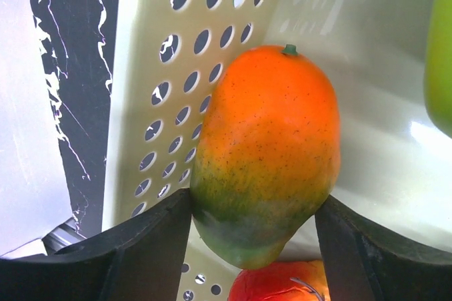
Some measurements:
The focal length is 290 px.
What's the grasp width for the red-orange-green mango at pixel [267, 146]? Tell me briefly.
The red-orange-green mango at pixel [267, 146] is approximately 5.9 centimeters in width.
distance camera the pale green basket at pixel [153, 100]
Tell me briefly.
The pale green basket at pixel [153, 100] has a depth from the camera of 8.7 centimeters.
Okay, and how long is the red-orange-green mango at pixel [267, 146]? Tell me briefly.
Along its longest axis, the red-orange-green mango at pixel [267, 146] measures 10.5 centimeters.
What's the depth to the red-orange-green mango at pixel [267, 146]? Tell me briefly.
The depth of the red-orange-green mango at pixel [267, 146] is 10.6 centimeters.
